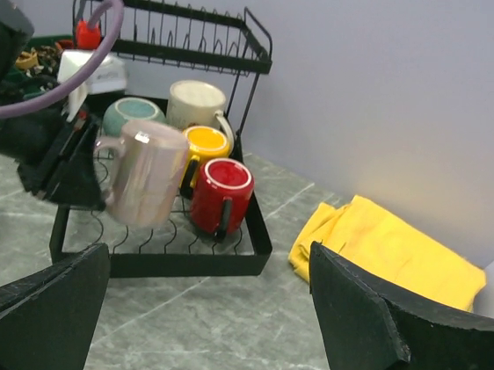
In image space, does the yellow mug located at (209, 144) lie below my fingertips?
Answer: no
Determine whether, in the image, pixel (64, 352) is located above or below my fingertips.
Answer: below
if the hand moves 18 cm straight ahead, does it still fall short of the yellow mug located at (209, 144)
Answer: yes
